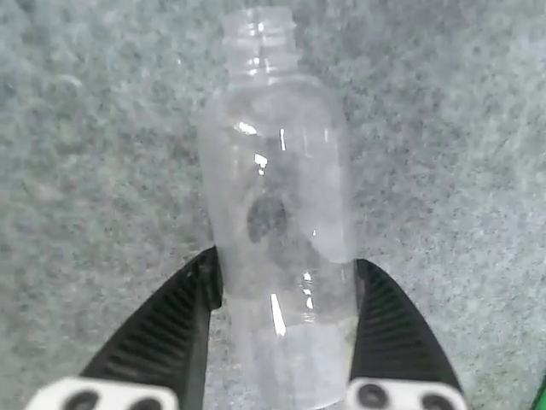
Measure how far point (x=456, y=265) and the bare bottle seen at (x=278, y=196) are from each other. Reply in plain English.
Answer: My estimate is 83 millimeters.
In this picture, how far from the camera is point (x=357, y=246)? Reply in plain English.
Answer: It's roughly 139 millimeters from the lens.
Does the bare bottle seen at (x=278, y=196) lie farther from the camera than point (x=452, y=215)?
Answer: no
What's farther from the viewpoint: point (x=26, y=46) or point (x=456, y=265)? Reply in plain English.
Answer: Point (x=456, y=265) is the more distant one.
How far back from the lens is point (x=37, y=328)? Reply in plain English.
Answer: About 127 millimeters.
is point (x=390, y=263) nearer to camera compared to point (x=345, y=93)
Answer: no
